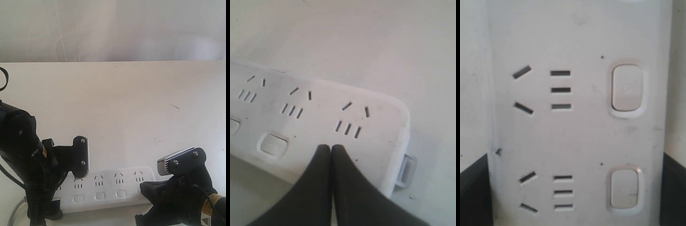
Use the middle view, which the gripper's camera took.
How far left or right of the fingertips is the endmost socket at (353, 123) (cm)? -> 1.5 right
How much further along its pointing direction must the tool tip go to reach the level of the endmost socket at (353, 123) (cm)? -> 1.3
